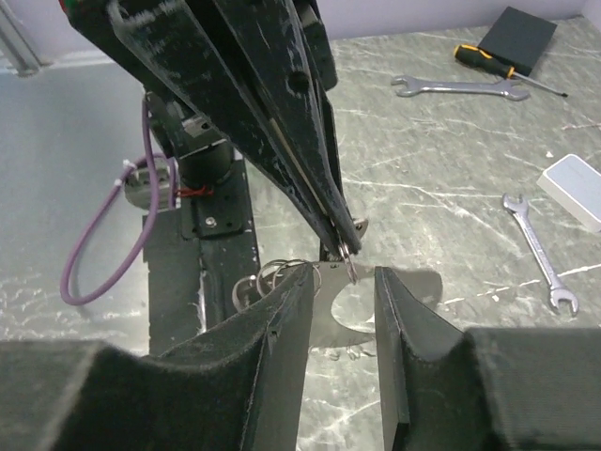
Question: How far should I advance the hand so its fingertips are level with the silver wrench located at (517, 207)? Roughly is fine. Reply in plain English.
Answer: Estimated 283 mm.

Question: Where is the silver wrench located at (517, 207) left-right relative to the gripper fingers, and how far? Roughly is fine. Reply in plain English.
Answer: Around 213 mm right.

